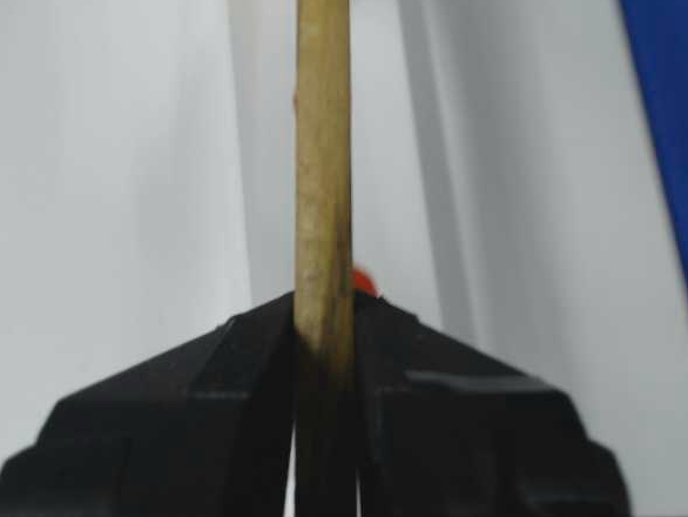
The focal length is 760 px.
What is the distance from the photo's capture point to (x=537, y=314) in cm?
24.6

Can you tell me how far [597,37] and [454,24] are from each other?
0.051 m

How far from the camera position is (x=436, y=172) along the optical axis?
25.6cm

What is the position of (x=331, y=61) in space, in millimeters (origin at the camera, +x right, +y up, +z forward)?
(-2, 35, 137)

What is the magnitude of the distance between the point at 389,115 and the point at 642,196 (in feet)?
0.295

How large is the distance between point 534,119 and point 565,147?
0.56 inches

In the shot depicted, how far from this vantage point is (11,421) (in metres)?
0.226

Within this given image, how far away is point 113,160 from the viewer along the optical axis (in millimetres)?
249

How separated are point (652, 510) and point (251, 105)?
177 millimetres

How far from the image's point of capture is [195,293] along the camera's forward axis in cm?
24.0

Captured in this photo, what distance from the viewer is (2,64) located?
10.00 inches

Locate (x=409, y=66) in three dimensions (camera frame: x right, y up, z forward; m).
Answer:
(0.023, 0.066, 0.265)

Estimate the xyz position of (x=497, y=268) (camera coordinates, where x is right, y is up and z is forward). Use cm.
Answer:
(5.0, -0.3, 24.9)

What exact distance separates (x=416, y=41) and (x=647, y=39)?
0.084 meters

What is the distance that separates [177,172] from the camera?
24.9 centimetres

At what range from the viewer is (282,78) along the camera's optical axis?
248 millimetres

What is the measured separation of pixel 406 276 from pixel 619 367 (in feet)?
0.241

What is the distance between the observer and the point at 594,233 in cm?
25.5
